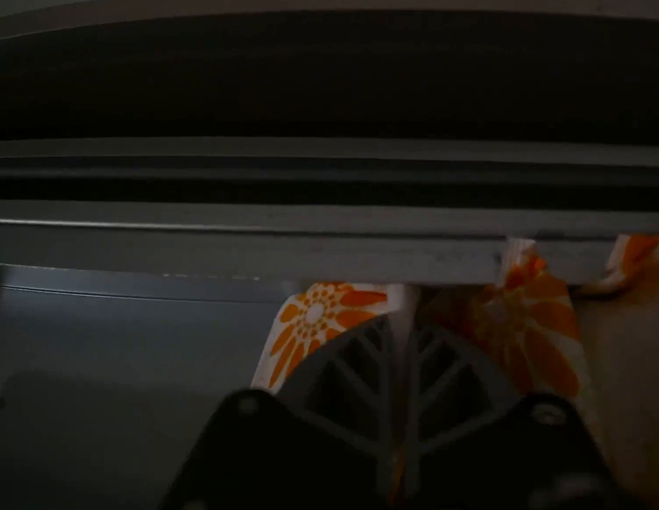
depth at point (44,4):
21 centimeters
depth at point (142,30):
11 centimeters
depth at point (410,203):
11 centimeters
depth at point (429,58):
10 centimeters
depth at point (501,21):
9 centimeters
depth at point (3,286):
21 centimeters
